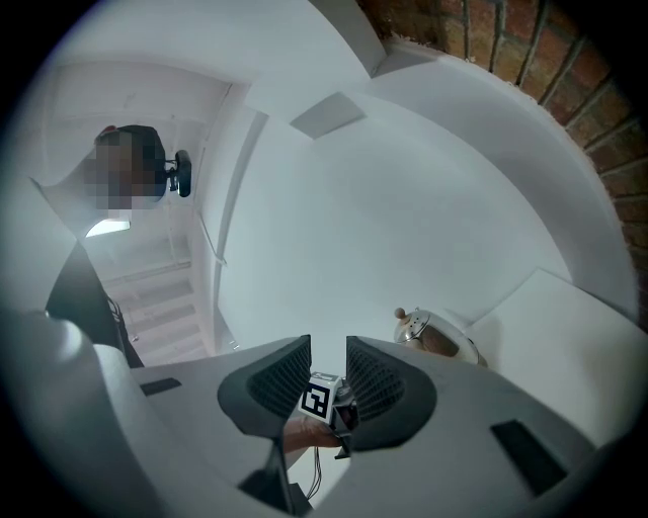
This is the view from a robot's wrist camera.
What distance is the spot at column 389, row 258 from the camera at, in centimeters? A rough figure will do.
around 47 cm
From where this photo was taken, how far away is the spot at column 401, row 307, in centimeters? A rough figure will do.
around 46 cm
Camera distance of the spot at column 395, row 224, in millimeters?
around 437 mm
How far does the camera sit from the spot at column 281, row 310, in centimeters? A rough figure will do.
around 85 cm
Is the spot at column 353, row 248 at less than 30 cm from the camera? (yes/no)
no
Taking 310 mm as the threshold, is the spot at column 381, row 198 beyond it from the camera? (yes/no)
yes
